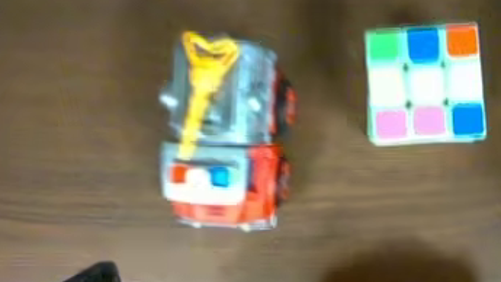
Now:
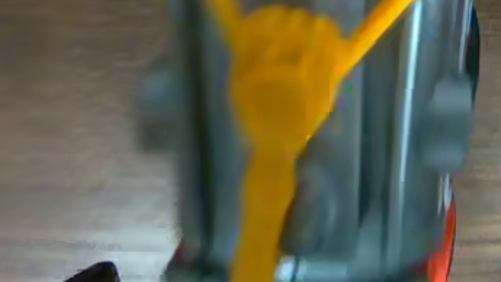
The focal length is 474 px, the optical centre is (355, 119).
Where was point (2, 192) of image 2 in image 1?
[83, 178]
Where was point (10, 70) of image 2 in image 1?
[105, 117]
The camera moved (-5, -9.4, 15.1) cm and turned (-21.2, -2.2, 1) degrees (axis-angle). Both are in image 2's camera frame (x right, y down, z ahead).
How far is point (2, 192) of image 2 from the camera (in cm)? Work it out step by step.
In image 1: (83, 178)
Lens distortion: too large to triangulate
Depth by eye ≈ 14.7 cm
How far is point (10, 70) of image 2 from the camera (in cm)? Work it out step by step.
In image 1: (105, 117)
Lens distortion: small
Corrected for the turn = (105, 117) rotated by (21.2, 2.2, -1) degrees = (110, -61)
Parallax in y = -61 - 70 = -131 px
Pixels from centre = -61 - 119 = -180 px
Depth = (focal length · move down - pixels from centre · move ahead) / parallax = (474 · (-9.4) - (-180) · 15.1) / (-131) = (-4455.6 - (-2718)) / (-131) = -1737.6 / (-131) = 13.3 cm
